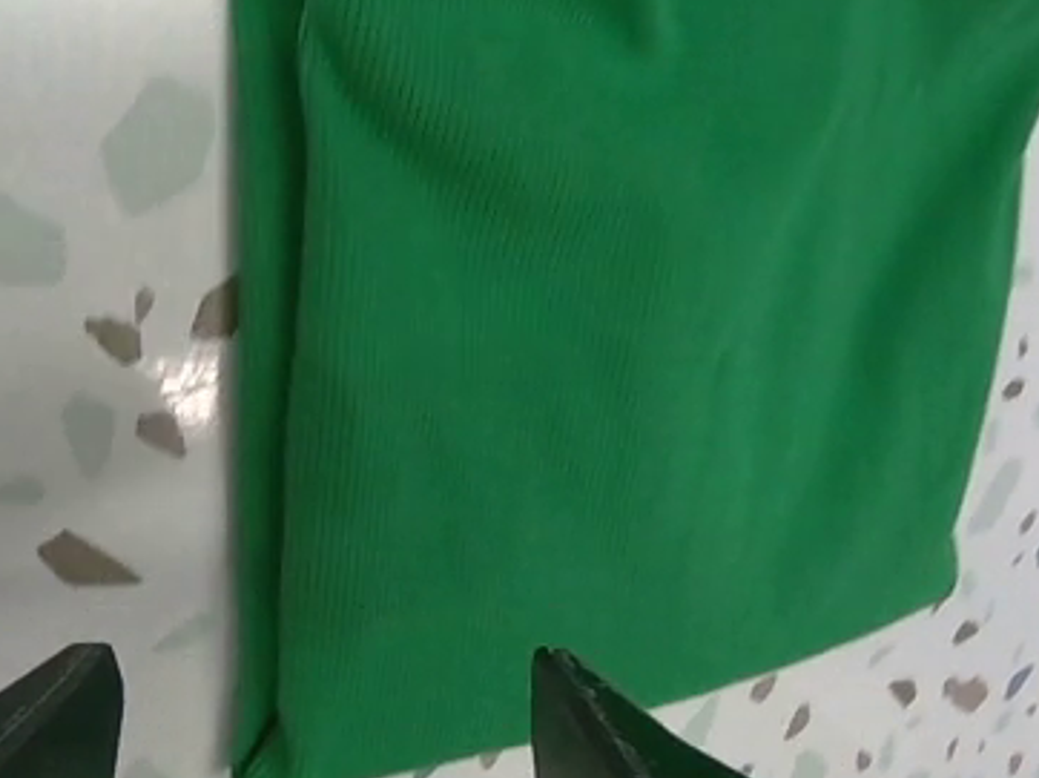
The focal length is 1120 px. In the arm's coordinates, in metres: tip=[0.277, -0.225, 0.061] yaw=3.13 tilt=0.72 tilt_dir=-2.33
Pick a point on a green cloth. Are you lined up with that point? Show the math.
Green cloth: at (641, 84)
Spot straight below the gripper: (173, 538)
Error right in the picture ≈ 0.081 m
Error up in the picture ≈ 0.074 m
Picture right, in the arm's axes = (cos(yaw), sin(yaw)) = (cos(3.13), sin(3.13)) = (-1.000, 0.012)
Picture up, in the arm's axes = (-sin(yaw), cos(yaw)) = (-0.012, -1.000)
Move = error right × picture right + error up × picture up = 0.081 × (-1.000, 0.012) + 0.074 × (-0.012, -1.000) = (-0.082, -0.073) m
New position = tip + move = (0.277, -0.225) + (-0.082, -0.073) = (0.195, -0.298) m
Length of the move = √((-0.082)² + (-0.073)²) = 0.110 m
Lined up (within 0.02 m)? 0.110 ≥ 0.02, so no
